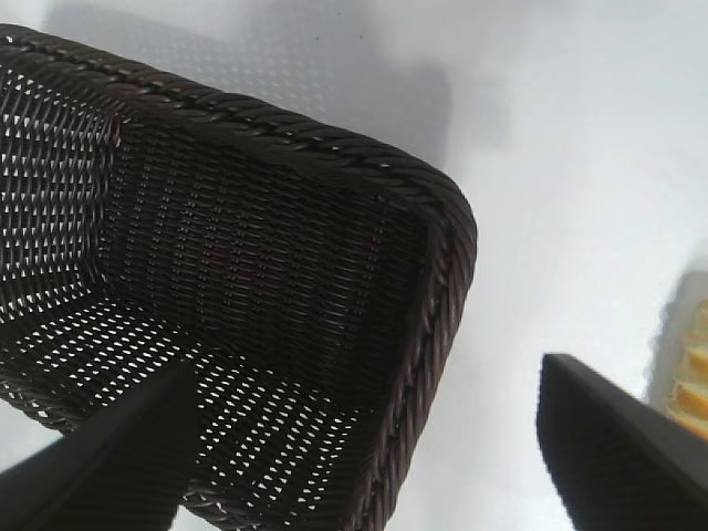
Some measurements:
Operator: Report the point-to-point distance between the surface at (365, 370) and the loaf seen at (693, 371). A rough figure will do. Reply in plain English.
Robot: 160 millimeters
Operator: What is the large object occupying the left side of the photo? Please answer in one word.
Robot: Basket
Operator: For this image, determine the depth of the loaf seen at (693, 371). A rough figure will do. Reply in plain English.
Robot: Somewhere near 250 millimeters.
Operator: Which is nearest the camera out of the surface at (134, 281) and the surface at (462, 151)? Reply in plain English.
Robot: The surface at (462, 151), by the look of it.
Operator: Estimate depth: the surface at (685, 336). A rough figure will do. Reply in plain English.
Robot: I'd estimate 272 millimeters.
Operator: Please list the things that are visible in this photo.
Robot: The photo shows a dark woven basket, part of a ridged yellowish-tan object, a white surface, and two blurred dark gripper fingers.
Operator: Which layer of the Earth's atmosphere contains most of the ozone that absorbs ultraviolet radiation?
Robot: Most of the ozone is contained in the stratosphere.
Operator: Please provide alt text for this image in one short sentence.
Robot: An empty dark brown woven container rests on a white surface, seen from above between two gripper fingertips.
